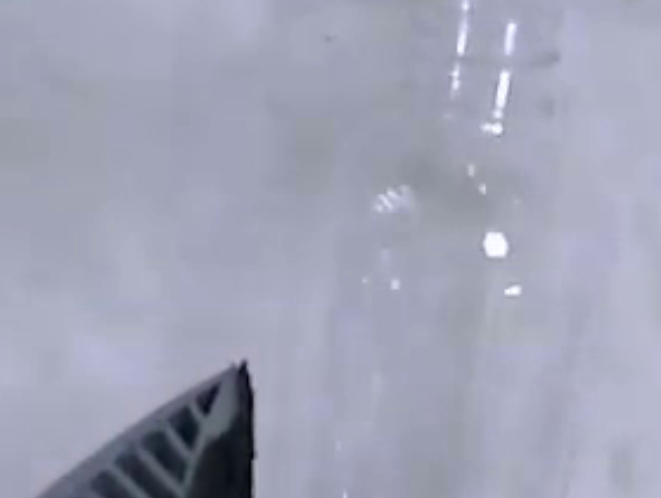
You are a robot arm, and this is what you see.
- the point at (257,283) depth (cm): 17.1
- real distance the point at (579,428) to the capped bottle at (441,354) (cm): 2.7
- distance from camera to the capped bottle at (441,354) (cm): 17.4
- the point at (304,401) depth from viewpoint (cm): 17.7
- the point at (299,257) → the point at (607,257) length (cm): 4.8
